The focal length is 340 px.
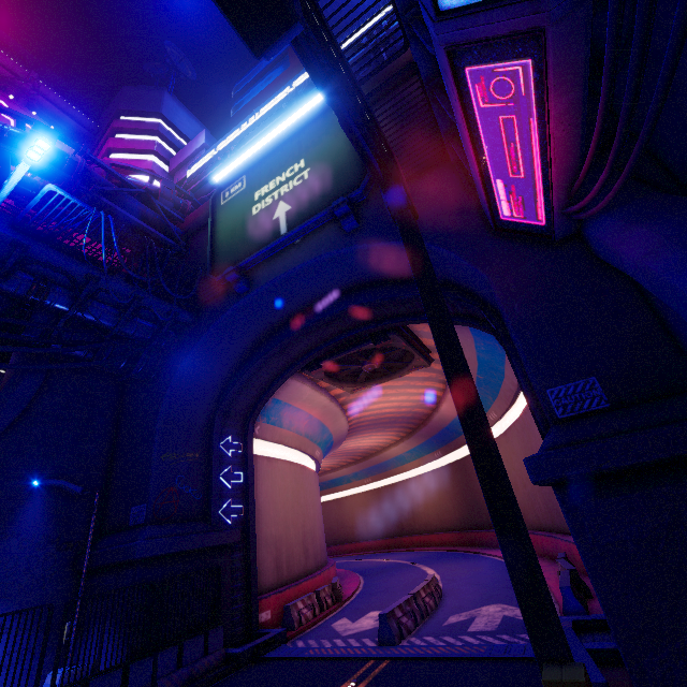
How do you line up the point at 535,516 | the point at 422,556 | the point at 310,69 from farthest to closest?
the point at 422,556
the point at 535,516
the point at 310,69

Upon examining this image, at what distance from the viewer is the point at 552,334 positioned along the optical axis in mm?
7457

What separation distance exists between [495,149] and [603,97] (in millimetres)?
2408

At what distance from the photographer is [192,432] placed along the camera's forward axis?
1507cm

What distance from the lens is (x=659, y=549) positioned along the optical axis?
5285mm

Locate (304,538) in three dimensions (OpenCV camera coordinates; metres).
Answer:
(-2.37, 11.79, 20.78)

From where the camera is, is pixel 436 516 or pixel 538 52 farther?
pixel 436 516

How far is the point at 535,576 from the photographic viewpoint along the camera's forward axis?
7.14 ft

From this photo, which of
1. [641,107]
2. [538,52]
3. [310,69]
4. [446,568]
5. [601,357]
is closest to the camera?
[310,69]

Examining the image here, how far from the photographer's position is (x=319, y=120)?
13867 mm

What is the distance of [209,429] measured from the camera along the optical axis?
15.8 meters

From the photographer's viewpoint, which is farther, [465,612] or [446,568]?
[446,568]

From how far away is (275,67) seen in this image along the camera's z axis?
41.2 meters

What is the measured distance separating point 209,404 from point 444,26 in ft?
50.0

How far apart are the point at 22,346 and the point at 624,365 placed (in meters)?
17.0

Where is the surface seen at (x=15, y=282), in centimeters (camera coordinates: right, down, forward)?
(-1005, -186, 1052)

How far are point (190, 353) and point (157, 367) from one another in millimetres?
1905

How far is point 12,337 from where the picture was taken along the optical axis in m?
10.8

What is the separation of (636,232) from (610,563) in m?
5.52

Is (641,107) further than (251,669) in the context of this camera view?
No

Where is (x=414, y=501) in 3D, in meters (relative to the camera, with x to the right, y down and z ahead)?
(8.83, 19.59, 42.50)

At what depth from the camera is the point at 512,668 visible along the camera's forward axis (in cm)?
815

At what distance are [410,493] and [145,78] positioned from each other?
62101mm
